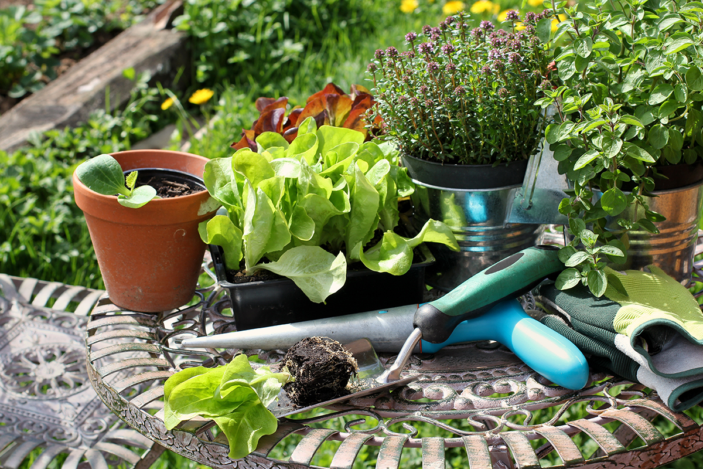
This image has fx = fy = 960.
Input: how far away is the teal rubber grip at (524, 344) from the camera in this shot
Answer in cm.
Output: 72 cm or so.
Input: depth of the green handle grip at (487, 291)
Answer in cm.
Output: Around 73 cm.
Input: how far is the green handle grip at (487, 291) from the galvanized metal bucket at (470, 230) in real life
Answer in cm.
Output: My estimate is 8 cm.
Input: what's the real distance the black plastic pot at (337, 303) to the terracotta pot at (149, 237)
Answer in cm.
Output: 16 cm or so.
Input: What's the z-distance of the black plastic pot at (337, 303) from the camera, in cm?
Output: Around 79 cm.
